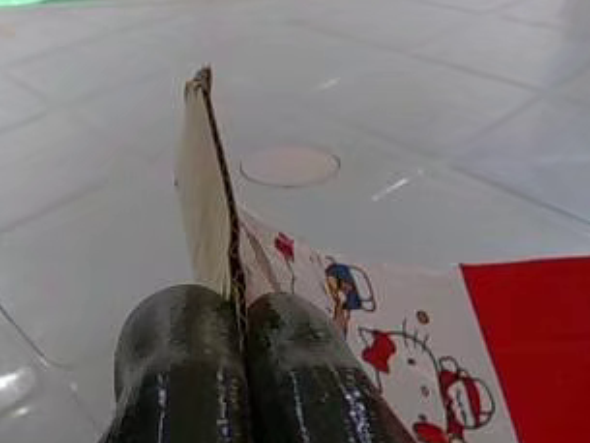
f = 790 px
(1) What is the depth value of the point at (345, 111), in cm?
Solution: Approximately 45.3 cm
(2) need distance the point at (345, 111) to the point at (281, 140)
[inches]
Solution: Approximately 2.1 in
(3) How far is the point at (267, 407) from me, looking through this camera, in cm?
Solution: Approximately 7.3 cm
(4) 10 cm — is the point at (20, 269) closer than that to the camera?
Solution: No
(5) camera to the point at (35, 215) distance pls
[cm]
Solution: Approximately 34.4 cm
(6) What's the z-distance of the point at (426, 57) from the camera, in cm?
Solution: Approximately 54.2 cm
